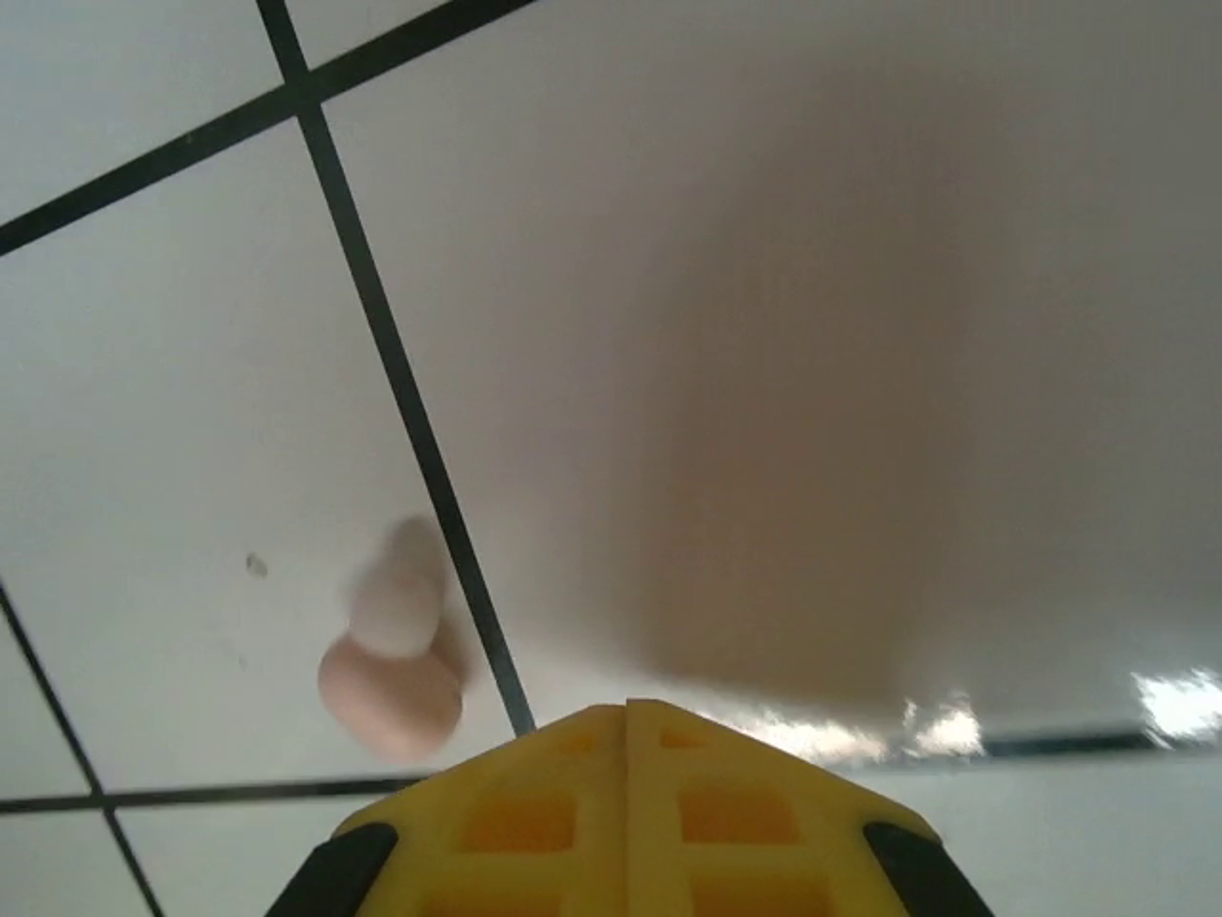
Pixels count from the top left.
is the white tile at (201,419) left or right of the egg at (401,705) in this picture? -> Left
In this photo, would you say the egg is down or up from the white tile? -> Down
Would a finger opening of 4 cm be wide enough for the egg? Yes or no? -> Yes
